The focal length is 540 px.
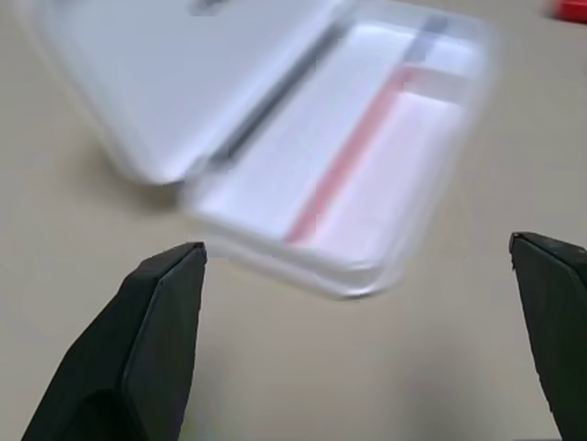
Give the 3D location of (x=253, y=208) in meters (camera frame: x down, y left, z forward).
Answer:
(-0.005, 0.016, 0.221)

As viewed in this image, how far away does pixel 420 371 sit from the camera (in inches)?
6.69

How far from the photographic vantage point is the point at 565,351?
9.3 cm

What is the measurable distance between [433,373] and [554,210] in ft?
0.315

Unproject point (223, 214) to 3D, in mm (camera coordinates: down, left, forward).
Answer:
(-2, 28, 219)

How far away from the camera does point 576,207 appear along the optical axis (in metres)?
0.219

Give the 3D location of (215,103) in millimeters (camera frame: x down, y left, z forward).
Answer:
(-52, 35, 246)

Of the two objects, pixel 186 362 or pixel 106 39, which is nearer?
pixel 186 362

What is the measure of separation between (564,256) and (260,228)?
131 millimetres

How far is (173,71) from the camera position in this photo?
22.4 cm

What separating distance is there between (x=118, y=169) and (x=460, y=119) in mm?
163

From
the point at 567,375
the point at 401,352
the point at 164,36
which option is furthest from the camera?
the point at 164,36

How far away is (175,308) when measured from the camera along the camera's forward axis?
4.09 inches

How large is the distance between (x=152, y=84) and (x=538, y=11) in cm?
26.4

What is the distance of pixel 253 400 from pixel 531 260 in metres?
0.097

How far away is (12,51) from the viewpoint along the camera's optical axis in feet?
1.021

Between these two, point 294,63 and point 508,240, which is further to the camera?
point 294,63

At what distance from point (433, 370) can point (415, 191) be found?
0.083m

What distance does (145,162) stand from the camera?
21.5 cm

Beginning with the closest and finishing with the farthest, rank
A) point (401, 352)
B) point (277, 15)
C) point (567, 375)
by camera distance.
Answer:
point (567, 375) → point (401, 352) → point (277, 15)

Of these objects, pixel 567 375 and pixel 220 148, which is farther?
pixel 220 148

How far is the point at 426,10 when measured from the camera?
0.346 m

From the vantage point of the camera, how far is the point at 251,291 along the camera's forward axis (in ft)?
0.638
